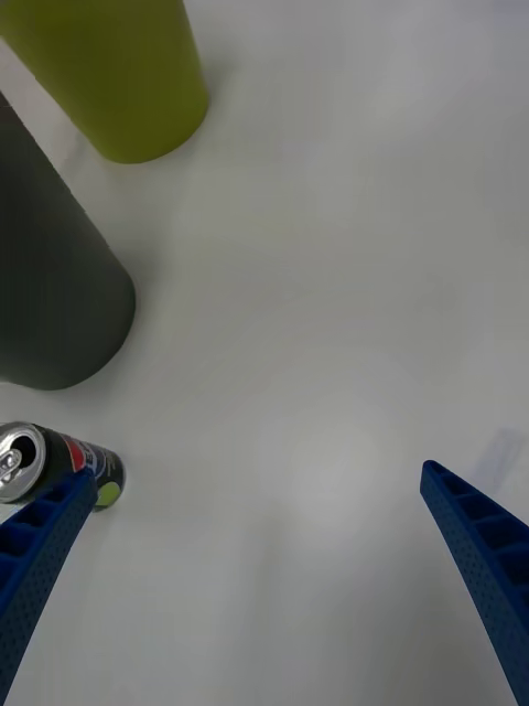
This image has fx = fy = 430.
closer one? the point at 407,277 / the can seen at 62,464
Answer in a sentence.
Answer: Of the point at 407,277 and the can seen at 62,464, the camera is closer to the can seen at 62,464.
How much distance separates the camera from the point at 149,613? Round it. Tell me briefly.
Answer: The point at 149,613 sits 0.32 meters from the camera.
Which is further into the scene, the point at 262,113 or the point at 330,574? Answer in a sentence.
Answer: Of the point at 262,113 and the point at 330,574, the one with the larger depth is the point at 262,113.
